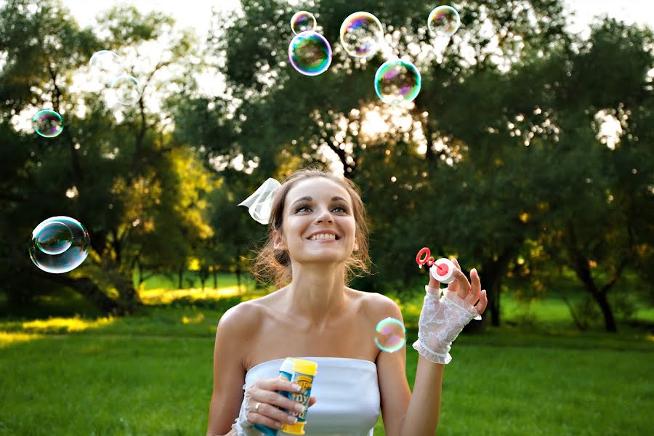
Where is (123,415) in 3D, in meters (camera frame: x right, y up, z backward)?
(-2.22, -2.15, -7.53)

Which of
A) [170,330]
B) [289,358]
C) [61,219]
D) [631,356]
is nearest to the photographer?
[289,358]

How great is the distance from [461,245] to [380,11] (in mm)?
5883

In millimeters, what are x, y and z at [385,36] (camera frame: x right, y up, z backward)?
(1410, 4370, -16688)

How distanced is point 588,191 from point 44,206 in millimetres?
16407

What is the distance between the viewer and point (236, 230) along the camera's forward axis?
20391 mm

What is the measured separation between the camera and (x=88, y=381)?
9.66 meters

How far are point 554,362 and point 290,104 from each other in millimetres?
7937

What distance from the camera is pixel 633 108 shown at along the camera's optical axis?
17312 millimetres

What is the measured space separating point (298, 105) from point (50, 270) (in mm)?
11035

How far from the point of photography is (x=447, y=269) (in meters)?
2.54

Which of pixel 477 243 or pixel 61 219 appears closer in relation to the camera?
pixel 61 219

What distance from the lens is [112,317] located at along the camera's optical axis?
2053cm

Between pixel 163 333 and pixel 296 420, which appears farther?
pixel 163 333

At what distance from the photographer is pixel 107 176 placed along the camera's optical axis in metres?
22.9

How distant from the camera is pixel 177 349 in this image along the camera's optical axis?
1293 centimetres

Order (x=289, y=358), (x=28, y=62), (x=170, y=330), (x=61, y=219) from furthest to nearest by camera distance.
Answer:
(x=28, y=62) > (x=170, y=330) > (x=61, y=219) > (x=289, y=358)

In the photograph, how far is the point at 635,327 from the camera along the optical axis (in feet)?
76.6

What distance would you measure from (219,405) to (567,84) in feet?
52.4

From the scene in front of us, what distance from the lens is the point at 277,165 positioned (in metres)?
16.2

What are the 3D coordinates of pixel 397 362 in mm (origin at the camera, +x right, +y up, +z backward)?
(313, -641, -3062)

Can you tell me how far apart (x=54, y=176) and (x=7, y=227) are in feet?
7.03

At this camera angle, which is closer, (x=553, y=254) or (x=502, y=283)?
(x=553, y=254)
